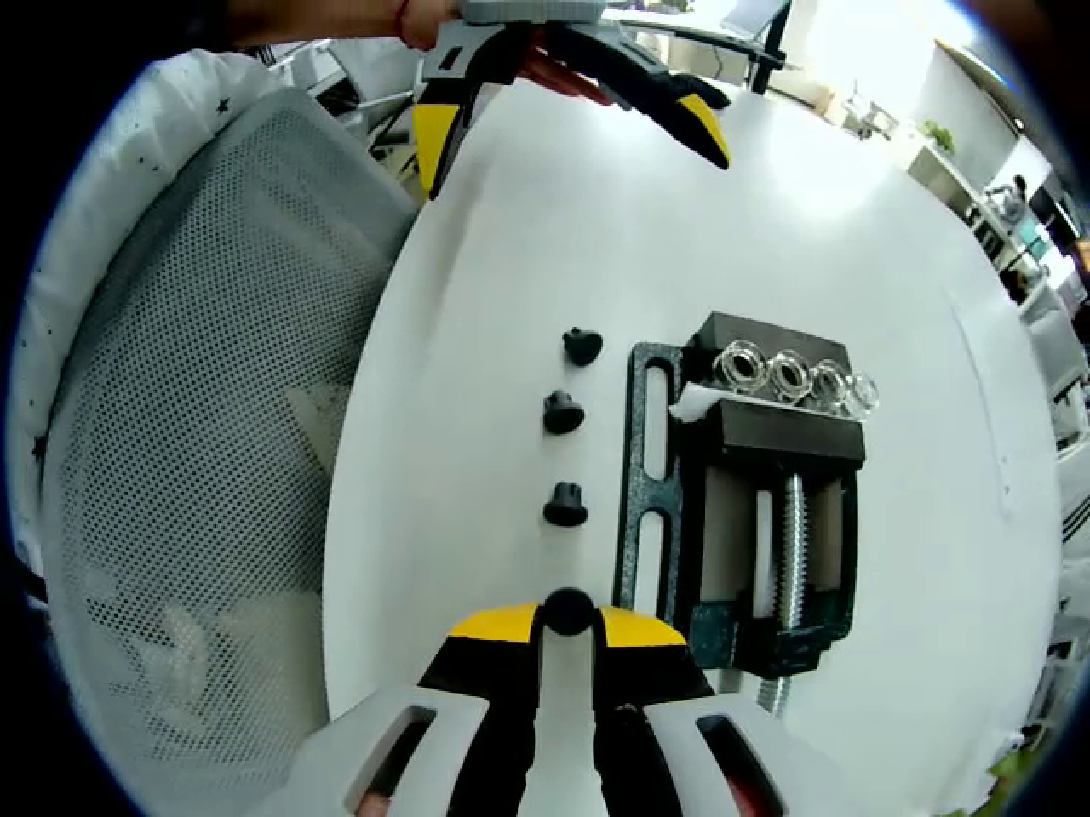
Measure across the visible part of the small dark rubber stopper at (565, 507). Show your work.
Real size: about 1.8 cm
Edges: (565, 484), (565, 526)
Size in the image = 526 - 484 = 42 px
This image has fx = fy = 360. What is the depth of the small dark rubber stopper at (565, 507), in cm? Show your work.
Depth = focal length * real size / size in the image = 360 * 1.8 / 42 = 15.4 cm
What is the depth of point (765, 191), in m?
0.233
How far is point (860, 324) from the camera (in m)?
0.194
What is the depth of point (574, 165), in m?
0.231
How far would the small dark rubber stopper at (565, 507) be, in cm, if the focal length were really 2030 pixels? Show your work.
Depth = focal length * real size / size in the image = 2030 * 1.8 / 42 = 87.0 cm
